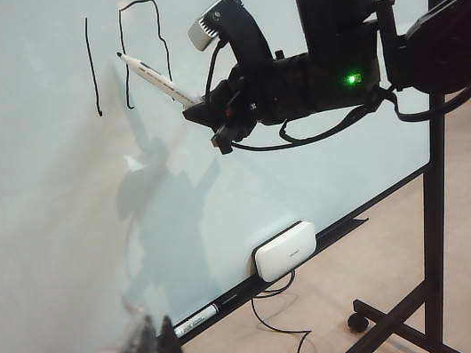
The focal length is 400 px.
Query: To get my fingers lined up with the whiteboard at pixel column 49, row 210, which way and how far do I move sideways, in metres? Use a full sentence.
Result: To line the gripper up with the whiteboard at pixel column 49, row 210, it needs to move 0.165 m to the left.
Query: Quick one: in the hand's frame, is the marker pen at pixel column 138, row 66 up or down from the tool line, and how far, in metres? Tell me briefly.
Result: Shift 0.043 m down.
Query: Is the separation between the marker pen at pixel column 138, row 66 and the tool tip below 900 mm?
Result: Yep.
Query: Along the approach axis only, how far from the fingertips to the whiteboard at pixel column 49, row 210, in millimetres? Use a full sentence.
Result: The along-axis distance from the fingertips to the whiteboard at pixel column 49, row 210 works out to 328 mm.
